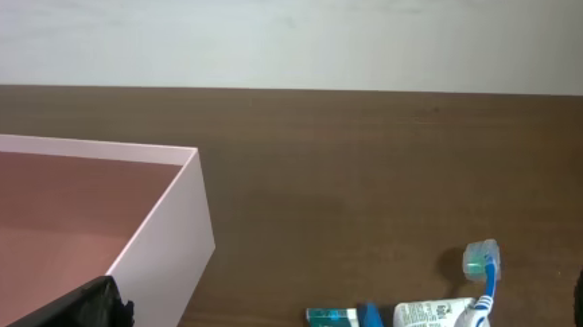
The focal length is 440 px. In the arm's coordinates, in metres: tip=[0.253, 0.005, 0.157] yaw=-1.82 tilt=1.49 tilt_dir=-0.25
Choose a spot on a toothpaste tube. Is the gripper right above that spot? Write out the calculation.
Toothpaste tube: pixel (333, 323)
Where the gripper would land: below the picture
Offset right in the picture ≈ 0.001 m
Offset up in the picture ≈ 0.118 m
Picture right, in the arm's axes = (cos(yaw), sin(yaw)) = (cos(-1.82), sin(-1.82)) = (-0.247, -0.969)
Picture up, in the arm's axes = (-sin(yaw), cos(yaw)) = (0.969, -0.247)
Move = offset right × picture right + offset up × picture up = 0.001 × (-0.247, -0.969) + 0.118 × (0.969, -0.247) = (0.114, -0.030) m
Target = tip + move = (0.253, 0.005) + (0.114, -0.030) = (0.367, -0.025) m
Distance to move = √(0.114² + (-0.030)²) = 0.118 m
Lined up (within 0.02 m)? 0.118 ≥ 0.02, so no
